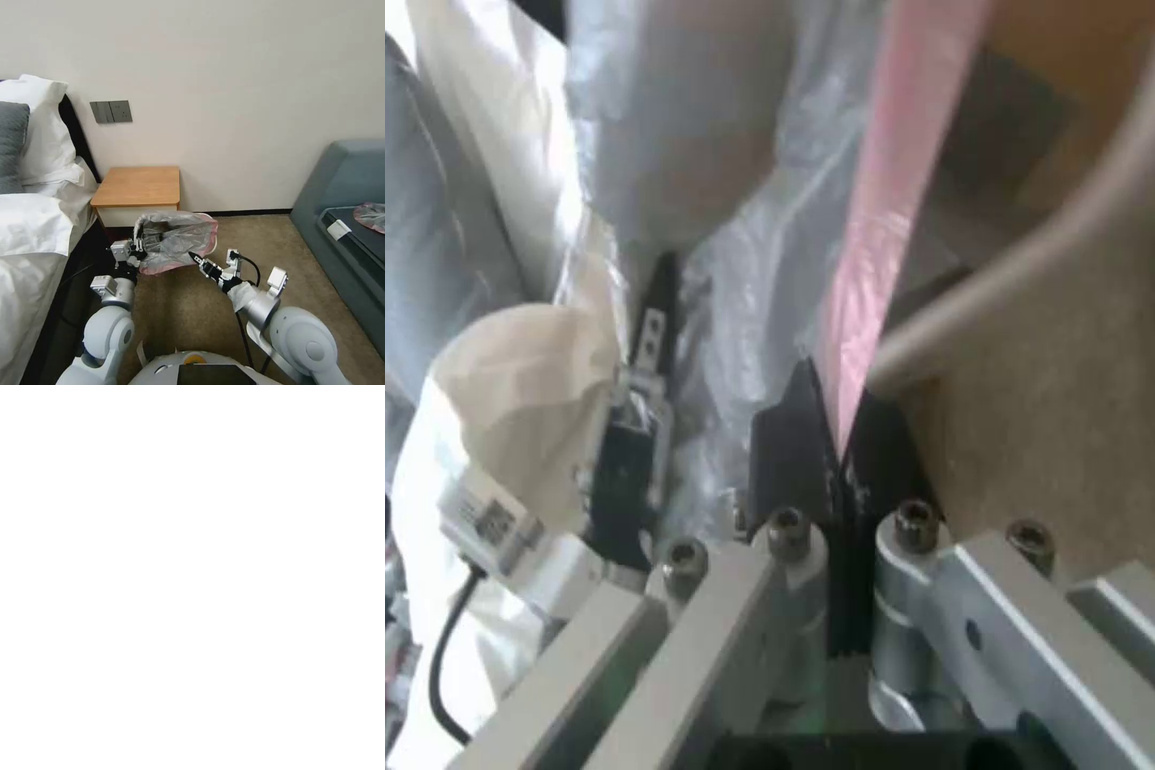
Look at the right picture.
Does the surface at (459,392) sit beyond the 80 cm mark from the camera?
no

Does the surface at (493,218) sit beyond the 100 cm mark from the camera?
no

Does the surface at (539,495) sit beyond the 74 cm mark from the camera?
no

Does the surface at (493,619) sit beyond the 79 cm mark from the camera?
no

